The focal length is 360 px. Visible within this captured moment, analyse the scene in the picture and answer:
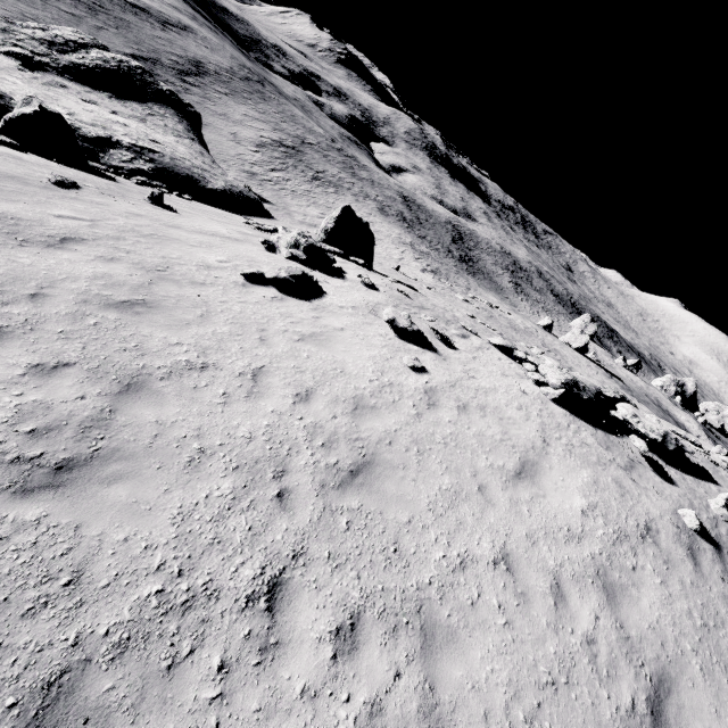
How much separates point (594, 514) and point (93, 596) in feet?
29.8

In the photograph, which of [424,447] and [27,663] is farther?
[424,447]

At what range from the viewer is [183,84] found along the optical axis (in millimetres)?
52188

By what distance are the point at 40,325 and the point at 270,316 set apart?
4581 millimetres

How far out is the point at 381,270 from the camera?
25922 mm

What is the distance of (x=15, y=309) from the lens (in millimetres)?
6230

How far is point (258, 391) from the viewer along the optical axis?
7.20 meters

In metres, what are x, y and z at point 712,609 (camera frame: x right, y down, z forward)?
(7.06, 4.97, 7.38)

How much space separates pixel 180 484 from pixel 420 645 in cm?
399

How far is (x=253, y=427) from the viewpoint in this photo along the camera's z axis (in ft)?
21.3

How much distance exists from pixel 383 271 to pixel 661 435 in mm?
18675

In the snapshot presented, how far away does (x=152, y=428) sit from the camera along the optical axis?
18.7 ft

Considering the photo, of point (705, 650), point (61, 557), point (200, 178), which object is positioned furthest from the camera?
point (200, 178)

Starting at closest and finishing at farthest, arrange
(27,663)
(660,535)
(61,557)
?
1. (27,663)
2. (61,557)
3. (660,535)

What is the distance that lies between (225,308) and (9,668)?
23.5ft

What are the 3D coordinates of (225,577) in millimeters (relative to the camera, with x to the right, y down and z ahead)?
(-1741, 2687, 4586)

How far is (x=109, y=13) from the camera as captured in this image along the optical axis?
54.3 metres

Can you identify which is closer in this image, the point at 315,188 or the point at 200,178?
the point at 200,178

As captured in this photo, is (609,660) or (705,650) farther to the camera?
(705,650)

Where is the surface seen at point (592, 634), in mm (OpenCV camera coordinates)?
(3872, 4586, 6180)

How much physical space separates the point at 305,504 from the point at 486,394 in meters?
6.37

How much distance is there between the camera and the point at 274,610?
454cm

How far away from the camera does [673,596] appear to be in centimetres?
720
